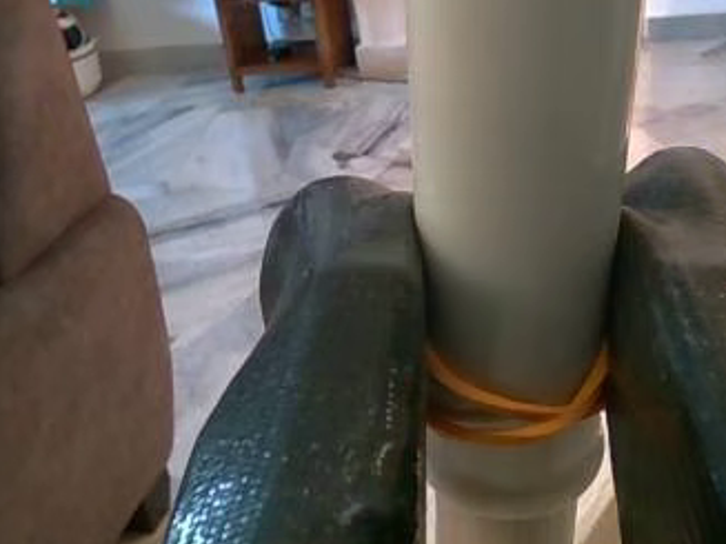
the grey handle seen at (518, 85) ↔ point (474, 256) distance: 0.016 m
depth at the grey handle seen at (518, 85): 0.074 m
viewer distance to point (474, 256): 0.082 m
